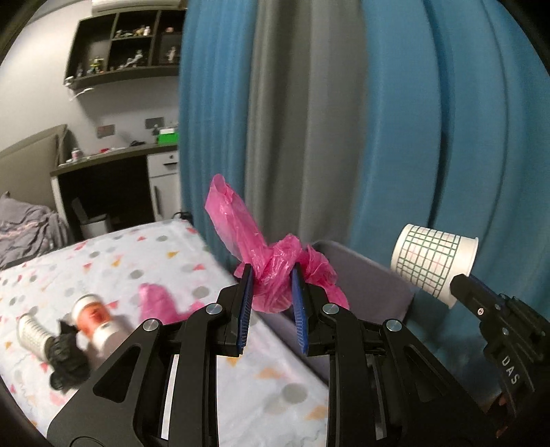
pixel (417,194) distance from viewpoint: 27.5 cm
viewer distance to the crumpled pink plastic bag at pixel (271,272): 11.8 cm
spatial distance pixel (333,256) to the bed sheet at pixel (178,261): 33.1 cm
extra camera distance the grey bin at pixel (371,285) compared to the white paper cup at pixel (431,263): 22.9 cm
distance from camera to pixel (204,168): 81.8 cm
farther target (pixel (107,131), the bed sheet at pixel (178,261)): pixel (107,131)
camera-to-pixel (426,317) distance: 25.4 cm
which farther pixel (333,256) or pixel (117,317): pixel (333,256)
